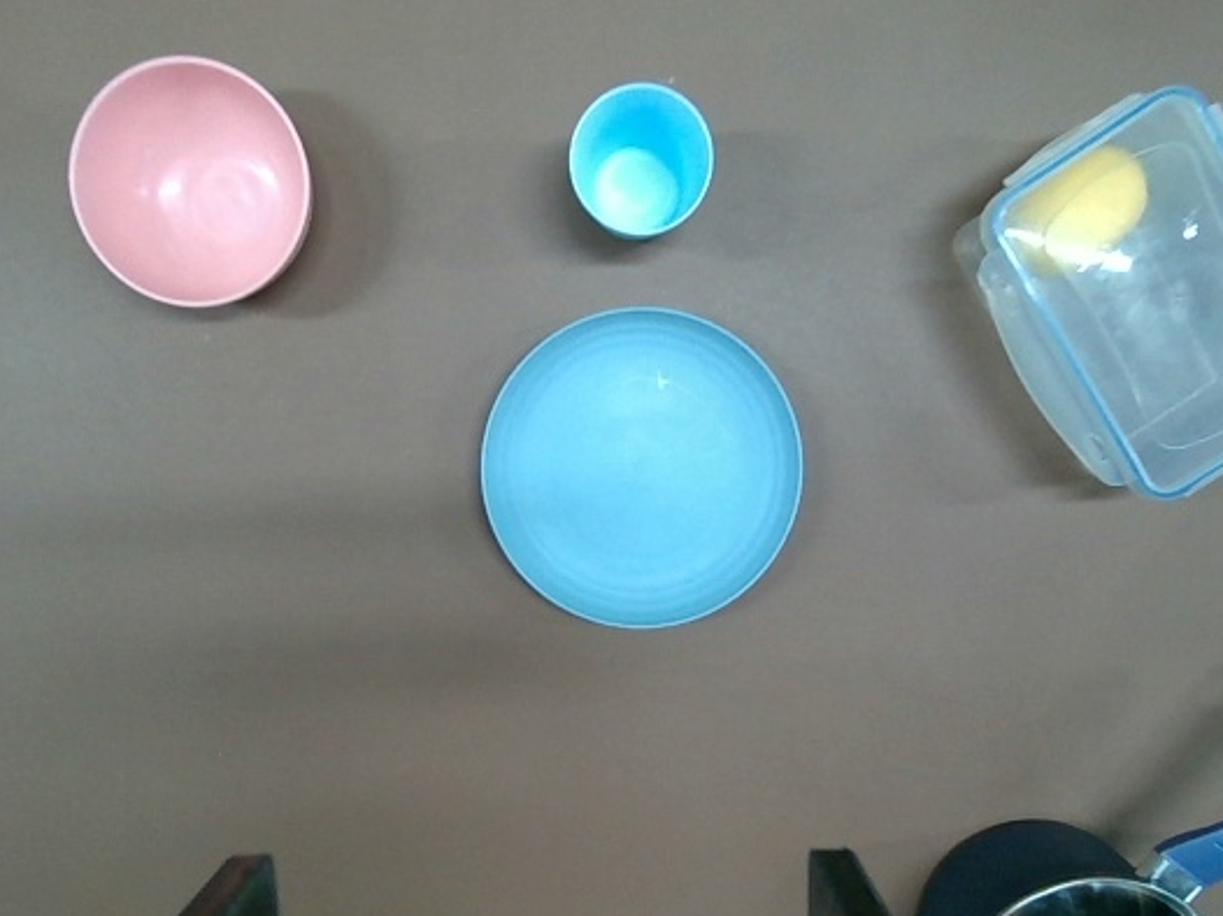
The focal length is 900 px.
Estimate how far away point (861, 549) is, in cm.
59.1
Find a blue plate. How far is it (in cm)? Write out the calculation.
Position in the image: (642, 440)
Opposite edges: (482, 468), (800, 468)
Apparent span = 800 − 482 = 318 px
Real span ≈ 20.4 cm
Depth = focal length × real span ÷ apparent span = 900 × 20.4 ÷ 318 = 57.7 cm
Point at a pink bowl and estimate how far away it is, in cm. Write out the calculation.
Position in the image: (189, 173)
Opposite edges: (190, 56), (190, 305)
Apparent span = 305 − 56 = 249 px
Real span ≈ 13.7 cm
Depth = focal length × real span ÷ apparent span = 900 × 13.7 ÷ 249 = 49.5 cm
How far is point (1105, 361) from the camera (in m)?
0.516
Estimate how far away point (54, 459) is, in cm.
58.2
